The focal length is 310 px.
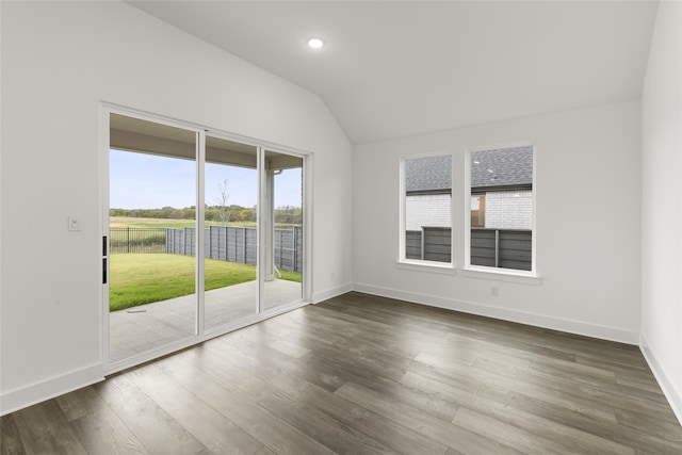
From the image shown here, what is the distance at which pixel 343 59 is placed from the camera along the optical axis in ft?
11.4

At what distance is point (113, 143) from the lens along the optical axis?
2666 millimetres

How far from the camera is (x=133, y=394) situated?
7.45ft

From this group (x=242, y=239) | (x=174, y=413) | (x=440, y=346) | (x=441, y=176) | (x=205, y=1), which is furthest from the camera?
(x=441, y=176)

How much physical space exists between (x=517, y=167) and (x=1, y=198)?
499 cm

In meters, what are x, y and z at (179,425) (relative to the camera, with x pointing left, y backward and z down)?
(1.02, -1.94, 1.26)

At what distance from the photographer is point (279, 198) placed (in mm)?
4273

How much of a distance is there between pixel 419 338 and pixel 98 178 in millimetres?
3367

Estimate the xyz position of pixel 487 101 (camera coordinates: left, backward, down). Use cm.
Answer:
(-180, -376, -154)

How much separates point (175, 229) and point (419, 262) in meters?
3.40

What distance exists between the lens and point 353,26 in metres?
2.90

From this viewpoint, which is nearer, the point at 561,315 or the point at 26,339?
the point at 26,339

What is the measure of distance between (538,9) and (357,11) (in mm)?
1509

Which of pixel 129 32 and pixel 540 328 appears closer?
pixel 129 32

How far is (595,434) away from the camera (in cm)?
190

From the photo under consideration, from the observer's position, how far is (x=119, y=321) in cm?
294

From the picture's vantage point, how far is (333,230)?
4992mm

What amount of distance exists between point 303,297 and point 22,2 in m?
3.96

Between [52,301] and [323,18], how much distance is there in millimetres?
3193

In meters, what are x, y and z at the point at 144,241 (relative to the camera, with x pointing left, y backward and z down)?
(1.87, -2.92, 0.13)

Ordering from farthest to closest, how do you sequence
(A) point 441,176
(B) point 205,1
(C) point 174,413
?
(A) point 441,176
(B) point 205,1
(C) point 174,413

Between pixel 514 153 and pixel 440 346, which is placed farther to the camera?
pixel 514 153

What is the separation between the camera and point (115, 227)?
2.69 meters
